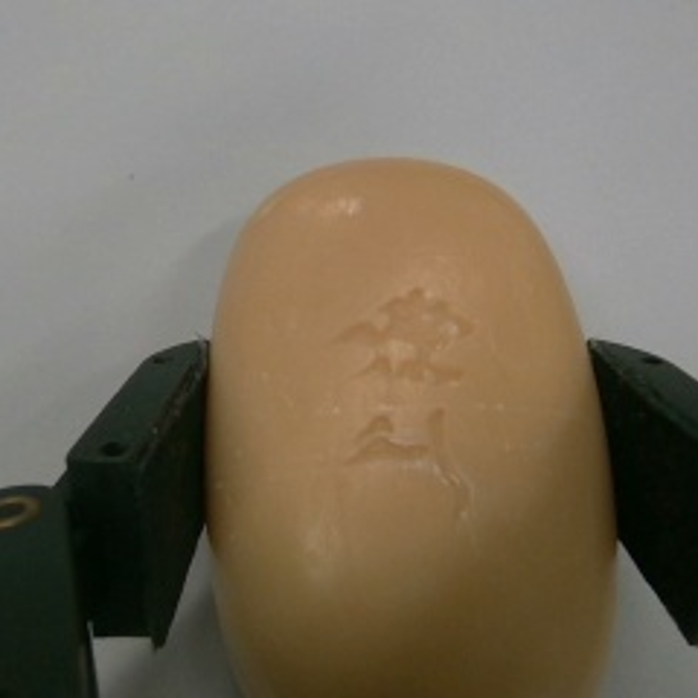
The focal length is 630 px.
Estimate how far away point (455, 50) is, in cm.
15.7
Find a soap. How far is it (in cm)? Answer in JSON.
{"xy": [411, 504], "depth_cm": 7.3}
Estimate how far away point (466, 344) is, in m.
0.082
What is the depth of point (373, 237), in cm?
8.9
